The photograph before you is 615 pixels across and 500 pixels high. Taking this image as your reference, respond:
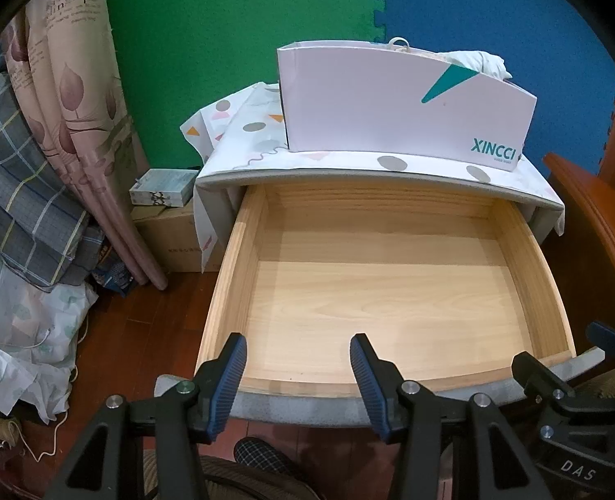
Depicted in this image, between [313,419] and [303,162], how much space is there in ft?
0.72

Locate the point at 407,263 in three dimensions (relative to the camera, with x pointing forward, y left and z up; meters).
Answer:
(0.322, -0.135, -0.017)

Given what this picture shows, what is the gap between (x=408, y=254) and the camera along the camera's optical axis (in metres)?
0.33

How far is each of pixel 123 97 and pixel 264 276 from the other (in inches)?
22.96

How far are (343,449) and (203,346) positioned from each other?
0.44 meters

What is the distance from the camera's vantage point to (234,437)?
440mm

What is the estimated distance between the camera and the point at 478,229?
35.6 cm

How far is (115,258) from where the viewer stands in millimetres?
616

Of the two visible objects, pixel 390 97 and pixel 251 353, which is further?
pixel 251 353

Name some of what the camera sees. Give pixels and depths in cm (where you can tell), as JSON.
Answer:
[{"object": "light wooden drawer", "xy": [383, 298], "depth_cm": 29.2}, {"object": "crumpled white cloth", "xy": [478, 63]}, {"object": "white XINCCI box", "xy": [383, 106], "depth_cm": 21.0}, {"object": "spotted cloth", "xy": [252, 135], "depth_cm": 29.4}]

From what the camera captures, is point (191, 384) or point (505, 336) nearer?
point (191, 384)

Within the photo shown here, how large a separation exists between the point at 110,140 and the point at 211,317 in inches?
18.92

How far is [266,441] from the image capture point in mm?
428

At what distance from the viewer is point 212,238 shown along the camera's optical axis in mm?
374

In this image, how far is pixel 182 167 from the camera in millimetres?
662

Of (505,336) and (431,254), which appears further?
(431,254)

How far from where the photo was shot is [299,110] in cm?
22.1

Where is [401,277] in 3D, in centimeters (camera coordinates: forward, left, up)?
(31.0, -12.3, -3.4)
